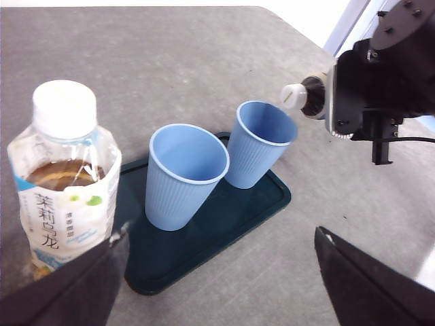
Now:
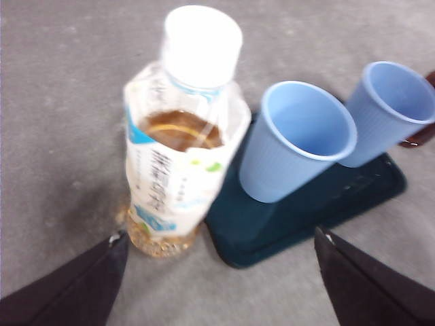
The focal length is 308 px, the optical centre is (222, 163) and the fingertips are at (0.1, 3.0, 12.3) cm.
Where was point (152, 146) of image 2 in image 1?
[34, 190]
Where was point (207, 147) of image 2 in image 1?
[83, 185]
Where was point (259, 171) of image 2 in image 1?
[159, 203]
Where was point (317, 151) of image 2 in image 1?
[202, 178]
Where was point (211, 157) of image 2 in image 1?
[88, 192]
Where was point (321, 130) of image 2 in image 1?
[206, 160]
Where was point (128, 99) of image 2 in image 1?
[11, 156]
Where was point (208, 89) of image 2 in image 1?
[77, 139]
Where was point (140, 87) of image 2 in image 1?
[22, 145]
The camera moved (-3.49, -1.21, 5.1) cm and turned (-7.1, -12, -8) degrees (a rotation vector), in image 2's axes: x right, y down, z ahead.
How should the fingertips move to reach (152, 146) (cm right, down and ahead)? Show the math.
Same point in image 1: (34, 190)
Lens distortion: small
With the camera's turn undone = (34, 190) rotated by (7.1, 12, 8) degrees = (114, 131)
Shift in x = 114 − 152 = -38 px
Pixels from centre = 114 − 222 = -108 px
Depth = (focal length × move right − pixels from centre × move ahead) / shift = (308 × (-3.49) − (-108) × 5.1) / (-38) = (-1074.92 − (-550.8)) / (-38) = -524.12 / (-38) = 13.8 cm
Right of the camera = (x − centre x) × depth / focal length = (152 − 222) × 13.8 / 308 = -3.1 cm
Down from the camera = (y − centre y) × depth / focal length = (146 − 163) × 13.8 / 308 = -0.8 cm
From the fingertips = (right, down, depth) − fingertips = (-3.1, -0.8, 13.8) − (0.1, 3.0, 12.3) = (-3.2, -3.8, 1.5) cm
Between the fingers? no
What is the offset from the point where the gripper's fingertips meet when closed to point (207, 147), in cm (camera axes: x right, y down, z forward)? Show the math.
Same point in image 1: (83, 185)
Lens distortion: small
With the camera's turn undone = (83, 185) rotated by (7.1, 12, 8) degrees = (156, 133)
Shift in x = 156 − 207 = -51 px
Pixels from centre = 156 − 222 = -66 px
Depth = (focal length × move right − pixels from centre × move ahead) / shift = (308 × (-3.49) − (-66) × 5.1) / (-51) = (-1074.92 − (-336.6)) / (-51) = -738.32 / (-51) = 14.5 cm
Right of the camera = (x − centre x) × depth / focal length = (207 − 222) × 14.5 / 308 = -0.7 cm
Down from the camera = (y − centre y) × depth / focal length = (147 − 163) × 14.5 / 308 = -0.8 cm
From the fingertips = (right, down, depth) − fingertips = (-0.7, -0.8, 14.5) − (0.1, 3.0, 12.3) = (-0.8, -3.8, 2.2) cm
Between the fingers? no
